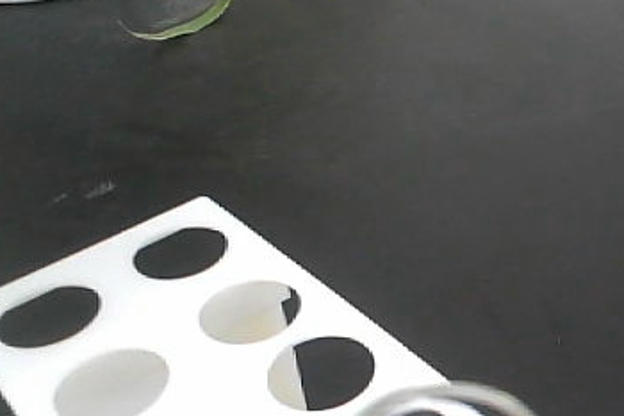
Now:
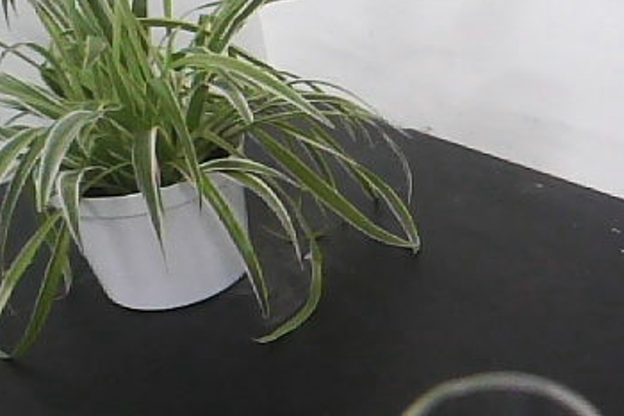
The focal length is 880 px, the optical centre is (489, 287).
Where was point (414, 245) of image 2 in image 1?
out of view
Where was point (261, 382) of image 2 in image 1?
[132, 90]
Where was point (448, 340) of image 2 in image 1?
[415, 56]
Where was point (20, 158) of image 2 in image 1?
out of view
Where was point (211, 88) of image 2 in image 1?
out of view
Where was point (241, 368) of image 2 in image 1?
[107, 72]
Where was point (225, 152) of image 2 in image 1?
out of view
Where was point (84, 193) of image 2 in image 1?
out of view
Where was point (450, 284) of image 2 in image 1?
out of view
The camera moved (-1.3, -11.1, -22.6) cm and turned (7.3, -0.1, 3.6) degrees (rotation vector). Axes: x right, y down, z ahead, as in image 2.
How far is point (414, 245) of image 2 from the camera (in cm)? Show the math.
Match in image 1: out of view, so can't triangulate
Estimated depth ~ 87.7 cm
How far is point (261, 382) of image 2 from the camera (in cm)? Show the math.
Match in image 1: (132, 90)
Lens distortion: small
Corrected for the turn = (132, 90) rotated by (-7.3, 0.1, -3.6) degrees = (132, 227)
Parallax in y = 227 - 382 = -155 px
Pixels from centre = 227 - 287 = -60 px
Depth = (focal length * move down - pixels from centre * move ahead) / parallax = (880 * (-11.1) - (-60) * (-22.6)) / (-155) = (-9768 - 1356) / (-155) = -11124 / (-155) = 71.8 cm
